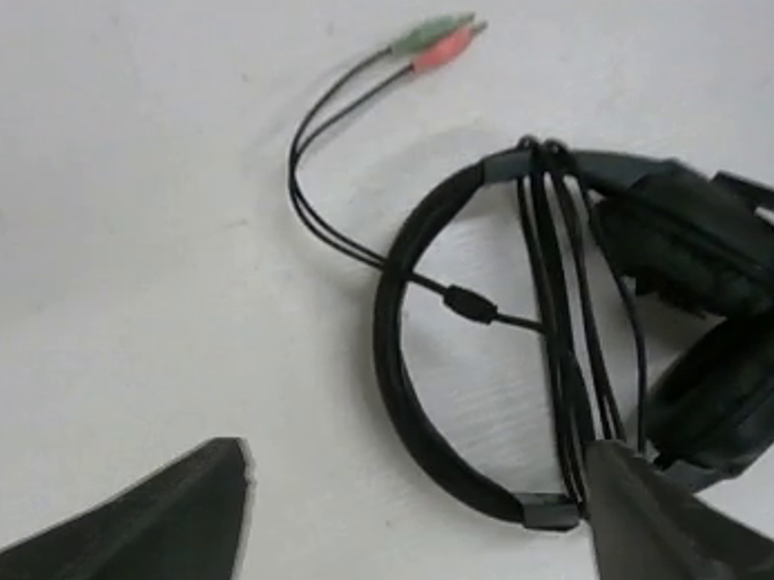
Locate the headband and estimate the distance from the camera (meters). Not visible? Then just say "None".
(387, 353), 0.37 metres
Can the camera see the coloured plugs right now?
yes
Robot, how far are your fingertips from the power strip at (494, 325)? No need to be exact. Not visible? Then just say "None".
None
